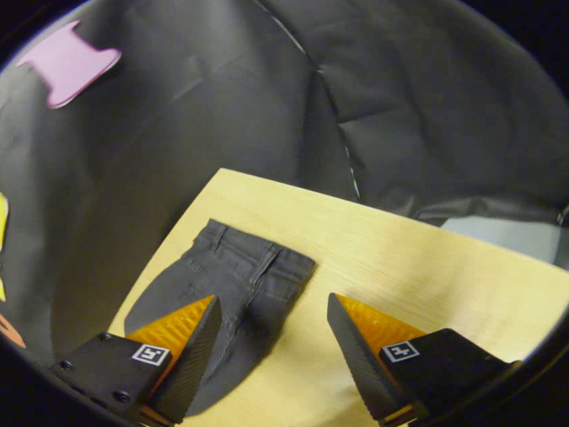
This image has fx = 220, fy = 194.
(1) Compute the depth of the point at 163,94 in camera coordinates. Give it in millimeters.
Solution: 314 millimetres
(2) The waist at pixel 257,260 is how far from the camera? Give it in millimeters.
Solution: 228 millimetres
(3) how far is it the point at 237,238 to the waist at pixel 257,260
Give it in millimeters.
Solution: 55 millimetres
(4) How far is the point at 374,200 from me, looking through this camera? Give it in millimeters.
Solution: 855 millimetres
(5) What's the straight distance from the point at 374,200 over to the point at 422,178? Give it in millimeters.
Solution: 234 millimetres
